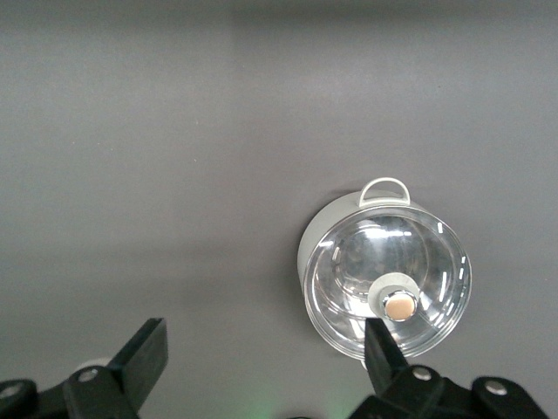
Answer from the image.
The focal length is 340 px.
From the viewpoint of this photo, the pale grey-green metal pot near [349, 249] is 22.9 inches away.
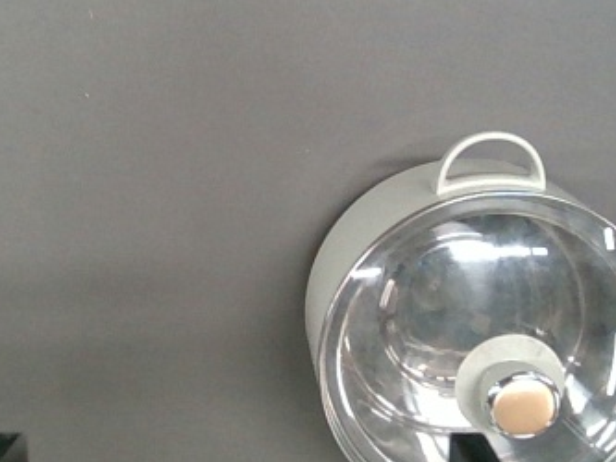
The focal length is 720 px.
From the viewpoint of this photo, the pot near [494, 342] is 18.0 inches away.
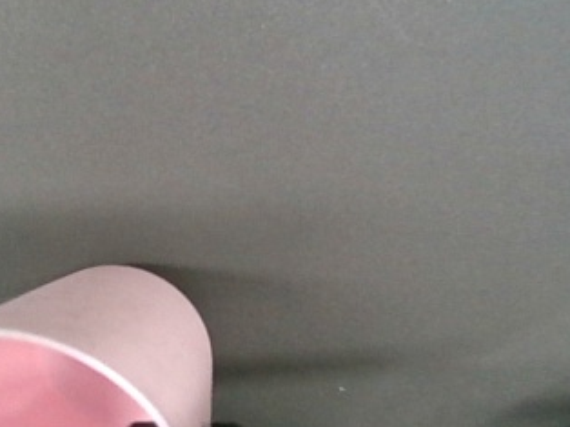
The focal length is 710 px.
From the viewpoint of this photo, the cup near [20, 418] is 7.4 inches away.
